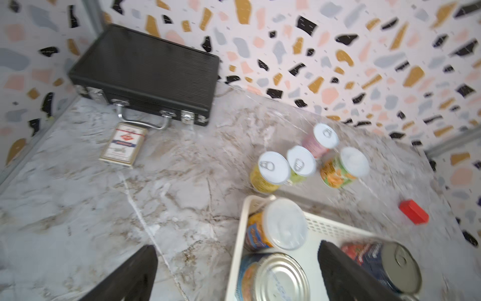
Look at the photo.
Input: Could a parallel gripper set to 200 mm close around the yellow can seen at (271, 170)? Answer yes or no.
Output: yes
